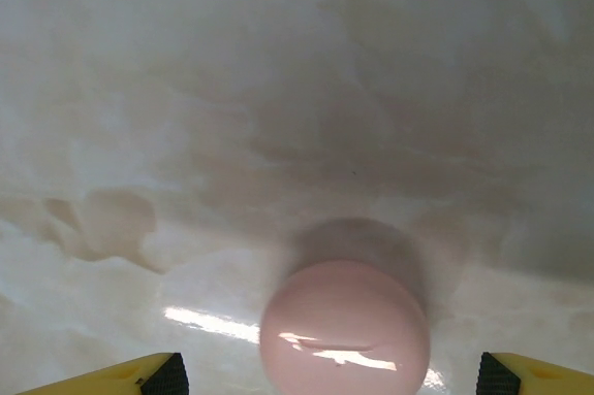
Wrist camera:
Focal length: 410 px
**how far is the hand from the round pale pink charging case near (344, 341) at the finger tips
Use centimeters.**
about 1.8 cm

